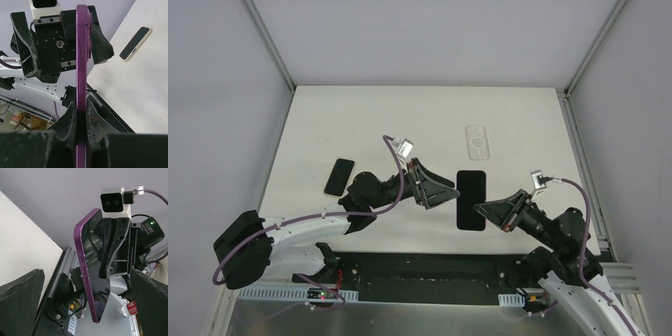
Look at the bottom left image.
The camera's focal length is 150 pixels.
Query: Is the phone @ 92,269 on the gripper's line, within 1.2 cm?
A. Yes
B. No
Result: B
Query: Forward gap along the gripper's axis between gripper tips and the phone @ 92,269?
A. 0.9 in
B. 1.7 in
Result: A
